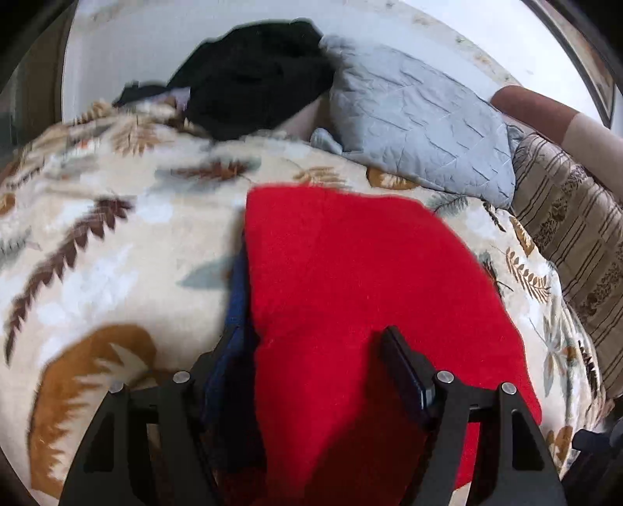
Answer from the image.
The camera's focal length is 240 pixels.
What's the additional depth of point (224, 307) compared with point (437, 429)?
Answer: Looks like 100 millimetres.
Estimate the distance between the camera and point (252, 278).
Answer: 122 millimetres, roughly.
What's the distance to point (189, 196) from the camera position?
Answer: Maybe 219 millimetres.
Distance from point (352, 401) to point (295, 217)?
Answer: Approximately 123 millimetres.
What is the direct line distance between point (281, 257) and point (437, 429)?
Answer: Just about 113 millimetres.
Checking: how far is point (224, 307) from point (189, 196)?
Answer: Straight line: 141 millimetres.
Hey, which is nearer the camera, point (352, 401) or point (281, 257)?
Answer: Going with point (352, 401).
I want to know how far point (295, 217) is from the camera.
Answer: Maybe 165 millimetres.
